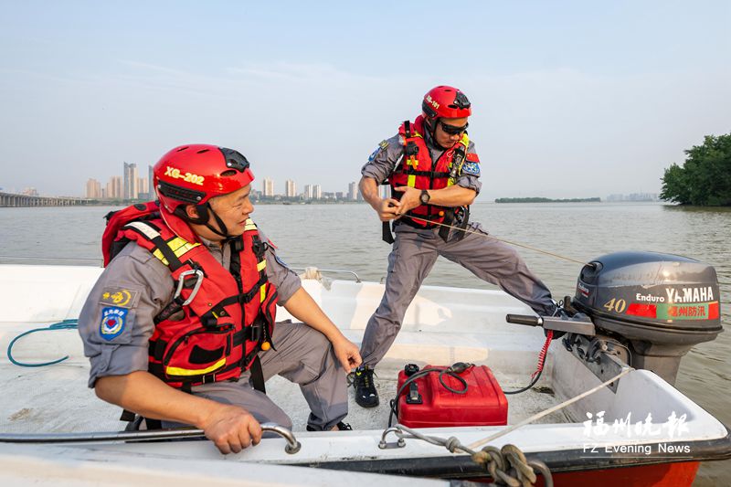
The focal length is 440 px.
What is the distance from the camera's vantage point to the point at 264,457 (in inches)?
54.8

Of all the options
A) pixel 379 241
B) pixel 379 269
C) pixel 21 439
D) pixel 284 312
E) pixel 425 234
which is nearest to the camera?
pixel 21 439

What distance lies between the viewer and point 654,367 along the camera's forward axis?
2312 mm

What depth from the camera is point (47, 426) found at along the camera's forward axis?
8.14 feet

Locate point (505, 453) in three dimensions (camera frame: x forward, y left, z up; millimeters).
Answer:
(1271, -410, -614)

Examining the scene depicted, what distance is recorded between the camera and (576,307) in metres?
2.61

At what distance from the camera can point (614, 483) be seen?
158 cm

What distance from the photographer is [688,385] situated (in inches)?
142

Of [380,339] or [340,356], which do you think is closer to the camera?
[340,356]

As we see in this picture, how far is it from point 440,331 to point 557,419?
3.84ft

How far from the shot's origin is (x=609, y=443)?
148 centimetres

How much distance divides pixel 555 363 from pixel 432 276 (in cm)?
482

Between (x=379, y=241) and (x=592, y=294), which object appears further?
(x=379, y=241)

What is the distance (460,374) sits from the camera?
7.28ft

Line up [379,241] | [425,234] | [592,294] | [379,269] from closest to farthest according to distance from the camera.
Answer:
1. [592,294]
2. [425,234]
3. [379,269]
4. [379,241]

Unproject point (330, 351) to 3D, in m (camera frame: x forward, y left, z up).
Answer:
(2.10, 0.17, -0.52)

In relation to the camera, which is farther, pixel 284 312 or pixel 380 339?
pixel 284 312

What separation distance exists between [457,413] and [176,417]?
1250 mm

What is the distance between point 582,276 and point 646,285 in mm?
373

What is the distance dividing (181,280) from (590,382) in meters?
2.17

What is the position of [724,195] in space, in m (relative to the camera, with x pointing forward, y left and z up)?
(39.62, -32.66, 4.41)

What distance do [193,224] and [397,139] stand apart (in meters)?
1.69

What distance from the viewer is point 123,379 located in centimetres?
136
